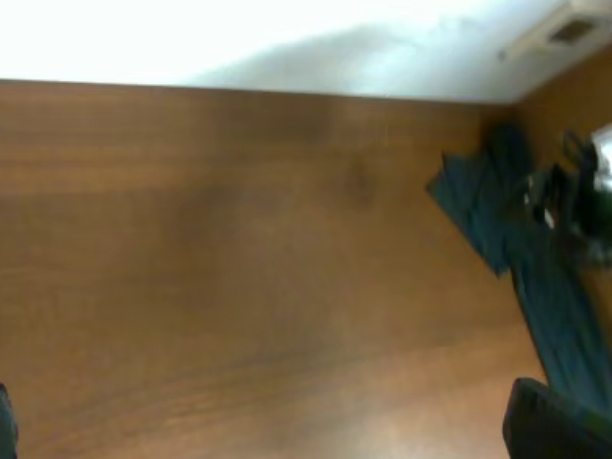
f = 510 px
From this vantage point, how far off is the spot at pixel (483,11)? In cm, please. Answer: 72.1 centimetres
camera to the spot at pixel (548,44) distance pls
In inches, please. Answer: 34.5 inches
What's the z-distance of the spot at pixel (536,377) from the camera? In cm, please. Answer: 83.2 centimetres
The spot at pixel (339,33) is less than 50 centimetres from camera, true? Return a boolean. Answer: false
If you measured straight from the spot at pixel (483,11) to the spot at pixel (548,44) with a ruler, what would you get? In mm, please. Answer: 221 millimetres
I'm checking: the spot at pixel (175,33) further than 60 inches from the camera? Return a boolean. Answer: false
